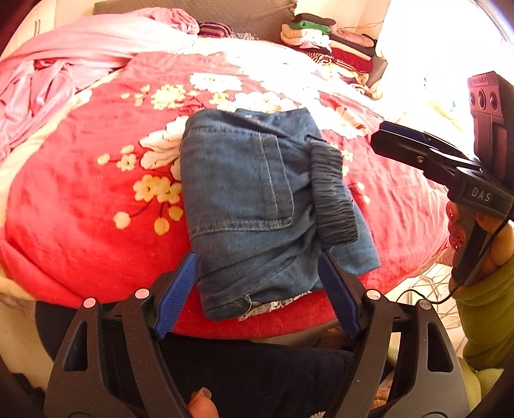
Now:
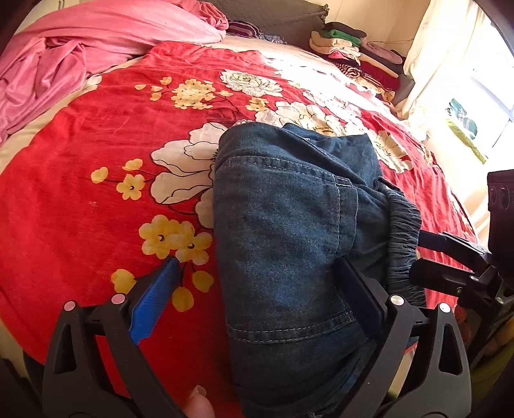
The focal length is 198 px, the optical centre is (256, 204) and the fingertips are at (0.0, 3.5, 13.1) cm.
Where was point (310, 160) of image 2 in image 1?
[245, 127]
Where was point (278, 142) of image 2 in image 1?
[222, 119]
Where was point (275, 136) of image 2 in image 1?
[220, 115]
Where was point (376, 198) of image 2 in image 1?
[299, 145]
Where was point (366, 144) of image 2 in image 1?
[304, 115]
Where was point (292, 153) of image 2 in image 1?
[231, 124]
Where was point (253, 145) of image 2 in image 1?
[204, 122]
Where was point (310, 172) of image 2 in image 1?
[241, 133]
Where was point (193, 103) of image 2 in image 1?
[168, 104]
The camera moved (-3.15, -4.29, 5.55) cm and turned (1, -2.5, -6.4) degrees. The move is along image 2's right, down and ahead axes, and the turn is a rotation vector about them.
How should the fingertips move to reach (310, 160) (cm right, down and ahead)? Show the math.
In image 1: (245, 127)
Lens distortion: small
Corrected for the turn = (245, 127) rotated by (-1, 2.5, 6.4) degrees = (262, 131)
Parallax in x = 262 - 310 = -48 px
Pixels from centre = 262 - 256 = 6 px
Depth = (focal length * move right - pixels from centre * move ahead) / parallax = (198 * (-3.15) - 6 * 5.55) / (-48) = (-623.7 - 33.3) / (-48) = -657 / (-48) = 13.7 cm
Right of the camera ≈ 3.9 cm
Down from the camera ≈ -3.2 cm
Offset = (right, down, depth) - fingertips = (3.9, -3.2, 13.7) - (0.0, 3.5, 13.1) = (3.9, -6.7, 0.6) cm
Between the fingers? no
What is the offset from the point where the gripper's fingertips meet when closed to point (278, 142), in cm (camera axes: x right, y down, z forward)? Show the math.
In image 1: (222, 119)
Lens distortion: too large to triangulate
Estimated depth ≈ 12.7 cm
Right of the camera ≈ 1.5 cm
Down from the camera ≈ -4.1 cm
Offset = (right, down, depth) - fingertips = (1.5, -4.1, 12.7) - (0.0, 3.5, 13.1) = (1.5, -7.6, -0.4) cm
Between the fingers? no
